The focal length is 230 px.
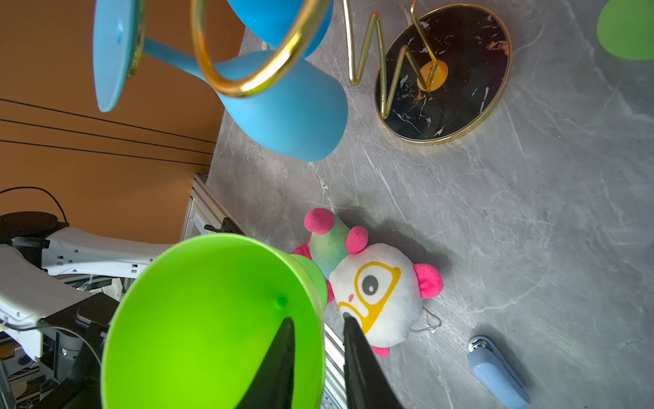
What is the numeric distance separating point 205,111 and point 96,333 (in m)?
0.546

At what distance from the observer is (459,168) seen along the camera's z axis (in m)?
0.285

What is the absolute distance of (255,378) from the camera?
65 mm

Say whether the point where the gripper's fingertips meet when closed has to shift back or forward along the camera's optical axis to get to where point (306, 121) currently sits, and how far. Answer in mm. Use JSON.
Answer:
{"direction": "forward", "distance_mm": 92}

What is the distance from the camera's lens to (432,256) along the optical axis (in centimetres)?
30.4

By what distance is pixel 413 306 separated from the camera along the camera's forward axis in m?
0.266

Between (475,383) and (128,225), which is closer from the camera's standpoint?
(475,383)

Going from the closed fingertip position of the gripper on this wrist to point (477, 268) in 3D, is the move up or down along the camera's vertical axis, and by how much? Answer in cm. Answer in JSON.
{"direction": "down", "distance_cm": 2.9}

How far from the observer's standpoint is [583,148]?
222 millimetres

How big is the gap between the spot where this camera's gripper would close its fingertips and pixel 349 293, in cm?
21.1

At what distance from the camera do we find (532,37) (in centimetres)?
24.5

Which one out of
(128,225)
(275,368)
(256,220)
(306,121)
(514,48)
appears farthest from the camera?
(128,225)

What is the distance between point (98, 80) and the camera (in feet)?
0.428

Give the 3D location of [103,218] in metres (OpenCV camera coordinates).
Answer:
(-0.568, 0.051, 0.602)

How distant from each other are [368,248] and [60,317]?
0.358 m

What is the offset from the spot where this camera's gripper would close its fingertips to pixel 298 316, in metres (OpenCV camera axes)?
(-0.012, 0.020, 0.050)

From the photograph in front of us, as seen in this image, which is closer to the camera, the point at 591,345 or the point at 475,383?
the point at 591,345

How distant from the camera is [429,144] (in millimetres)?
302

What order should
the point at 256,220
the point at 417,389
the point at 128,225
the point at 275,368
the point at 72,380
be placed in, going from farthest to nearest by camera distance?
the point at 128,225
the point at 256,220
the point at 417,389
the point at 72,380
the point at 275,368

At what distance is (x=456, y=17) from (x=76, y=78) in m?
0.672

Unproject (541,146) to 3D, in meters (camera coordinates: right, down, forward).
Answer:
(0.233, -0.051, 0.240)

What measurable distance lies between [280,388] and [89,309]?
0.324 meters

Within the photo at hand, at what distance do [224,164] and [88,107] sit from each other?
0.938 feet

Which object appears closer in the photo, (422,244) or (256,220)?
(422,244)

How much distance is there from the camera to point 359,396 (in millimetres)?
61

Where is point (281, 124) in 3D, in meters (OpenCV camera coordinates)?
(-0.029, -0.053, 0.178)

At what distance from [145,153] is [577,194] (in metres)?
0.806
